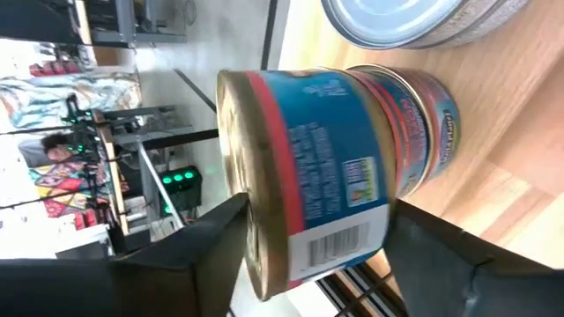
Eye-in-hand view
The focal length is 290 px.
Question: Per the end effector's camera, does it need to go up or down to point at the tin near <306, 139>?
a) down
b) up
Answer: b)

